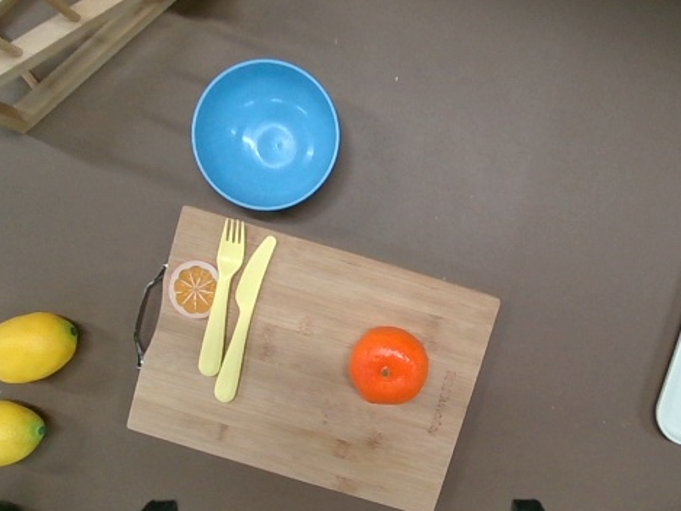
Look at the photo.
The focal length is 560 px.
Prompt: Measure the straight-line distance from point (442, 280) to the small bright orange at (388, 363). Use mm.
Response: 114 mm.

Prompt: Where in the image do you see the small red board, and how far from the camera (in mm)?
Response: There isn't a small red board in this view.

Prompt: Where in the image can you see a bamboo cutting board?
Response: (336, 426)

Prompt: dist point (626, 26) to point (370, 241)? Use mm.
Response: 329 mm.

